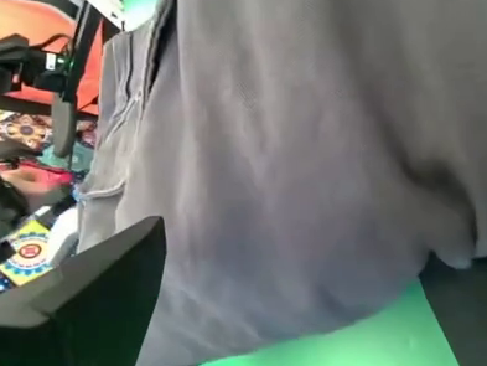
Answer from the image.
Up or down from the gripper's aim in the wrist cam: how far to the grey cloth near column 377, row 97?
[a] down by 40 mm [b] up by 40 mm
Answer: [b] up by 40 mm
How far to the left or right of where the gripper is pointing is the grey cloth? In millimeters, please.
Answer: Right by 15 mm
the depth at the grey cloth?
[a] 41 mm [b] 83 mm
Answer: [b] 83 mm
